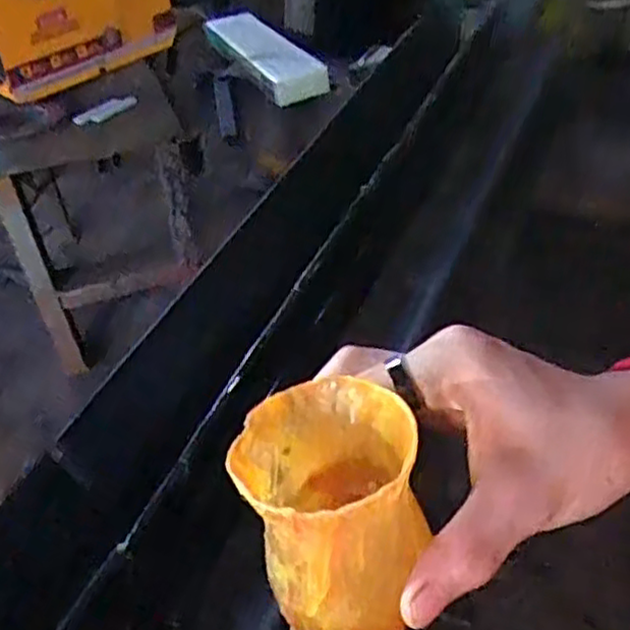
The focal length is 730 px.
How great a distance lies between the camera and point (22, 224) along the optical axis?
0.755 meters

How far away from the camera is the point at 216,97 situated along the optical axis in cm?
136.6

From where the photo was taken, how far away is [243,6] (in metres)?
1.191

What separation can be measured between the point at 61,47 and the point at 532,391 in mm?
780

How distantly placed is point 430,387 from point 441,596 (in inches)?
2.82

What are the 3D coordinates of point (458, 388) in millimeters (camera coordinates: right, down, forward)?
(51, 26, 262)

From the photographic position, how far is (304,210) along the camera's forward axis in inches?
31.16

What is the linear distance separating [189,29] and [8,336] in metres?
0.660

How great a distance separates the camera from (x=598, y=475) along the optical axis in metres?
0.256

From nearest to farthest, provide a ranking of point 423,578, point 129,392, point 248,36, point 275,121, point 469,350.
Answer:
point 423,578 < point 469,350 < point 129,392 < point 248,36 < point 275,121

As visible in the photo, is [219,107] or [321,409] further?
[219,107]

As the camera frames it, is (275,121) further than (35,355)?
Yes

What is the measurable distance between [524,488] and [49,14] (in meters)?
0.813

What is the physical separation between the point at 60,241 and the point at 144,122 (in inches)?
13.83

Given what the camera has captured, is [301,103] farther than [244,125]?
No

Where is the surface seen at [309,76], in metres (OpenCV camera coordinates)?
(-0.007, -0.334, 1.022)

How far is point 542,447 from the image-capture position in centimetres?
25.3

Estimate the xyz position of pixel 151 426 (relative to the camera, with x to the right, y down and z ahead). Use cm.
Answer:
(-19.3, 13.2, 85.0)

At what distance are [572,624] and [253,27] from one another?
91.2 cm

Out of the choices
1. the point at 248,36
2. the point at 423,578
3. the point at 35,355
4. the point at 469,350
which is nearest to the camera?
the point at 423,578

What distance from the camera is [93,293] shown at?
33.32 inches

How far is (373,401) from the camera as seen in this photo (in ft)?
0.804

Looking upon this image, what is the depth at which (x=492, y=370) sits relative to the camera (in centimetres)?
26.2
